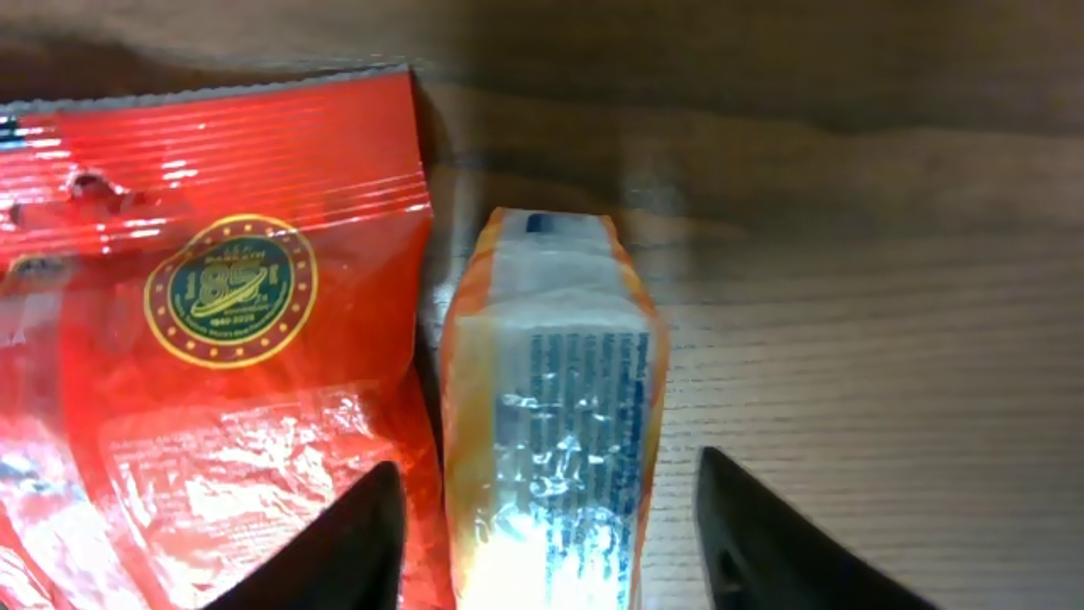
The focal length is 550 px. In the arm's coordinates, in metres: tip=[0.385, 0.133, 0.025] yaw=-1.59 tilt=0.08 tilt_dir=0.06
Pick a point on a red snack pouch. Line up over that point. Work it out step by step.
Red snack pouch: at (188, 341)
Going straight down, the gripper lands at: (535, 504)
Error right in the picture ≈ -0.060 m
Error up in the picture ≈ 0.027 m
Picture right, in the arm's axes = (cos(yaw), sin(yaw)) = (cos(-1.59), sin(-1.59)) = (-0.019, -1.000)
Picture up, in the arm's axes = (-sin(yaw), cos(yaw)) = (1.000, -0.019)
Move = error right × picture right + error up × picture up = -0.060 × (-0.019, -1.000) + 0.027 × (1.000, -0.019) = (0.028, 0.059) m
Target = tip + move = (0.385, 0.133) + (0.028, 0.059) = (0.413, 0.192) m
Distance to move = √(0.028² + 0.059²) = 0.065 m
Already lined up (within 0.02 m)? 0.065 ≥ 0.02, so no
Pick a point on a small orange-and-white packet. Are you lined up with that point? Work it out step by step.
Small orange-and-white packet: at (551, 426)
Going straight down, the gripper lands at: (535, 504)
Error right in the picture ≈ 0.002 m
Error up in the picture ≈ 0.027 m
Picture right, in the arm's axes = (cos(yaw), sin(yaw)) = (cos(-1.59), sin(-1.59)) = (-0.019, -1.000)
Picture up, in the arm's axes = (-sin(yaw), cos(yaw)) = (1.000, -0.019)
Move = error right × picture right + error up × picture up = 0.002 × (-0.019, -1.000) + 0.027 × (1.000, -0.019) = (0.027, -0.003) m
Target = tip + move = (0.385, 0.133) + (0.027, -0.003) = (0.412, 0.130) m
Distance to move = √(0.027² + (-0.003)²) = 0.027 m
Lined up (within 0.02 m)? 0.027 ≥ 0.02, so no
